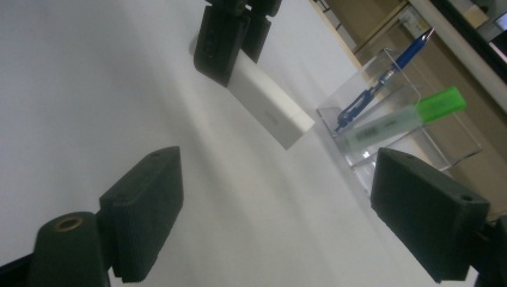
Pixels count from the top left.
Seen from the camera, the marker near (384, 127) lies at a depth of 26.3 cm.
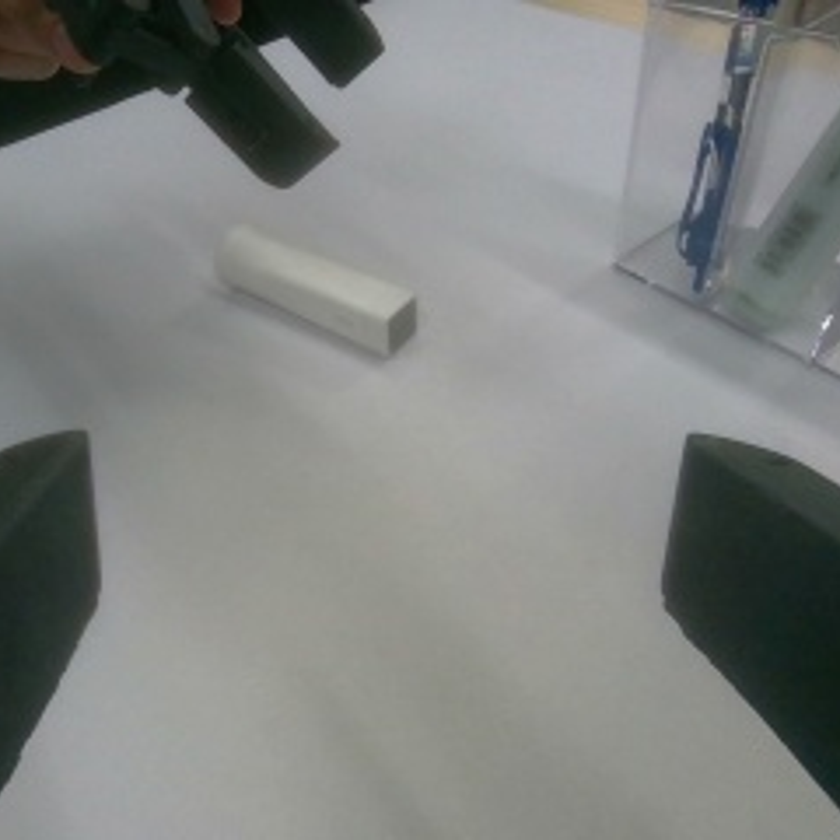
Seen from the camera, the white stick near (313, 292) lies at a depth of 29.1 cm.
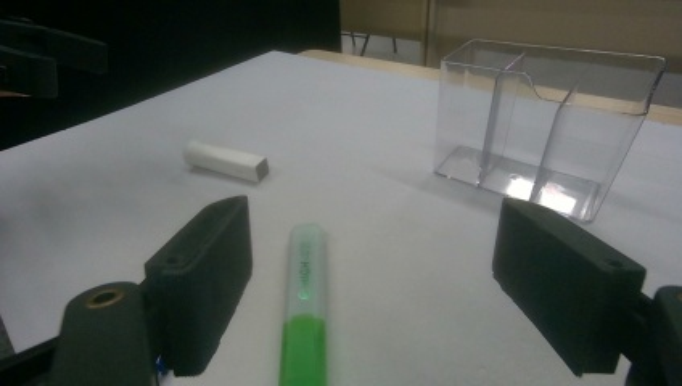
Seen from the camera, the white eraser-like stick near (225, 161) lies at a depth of 33.0 cm.
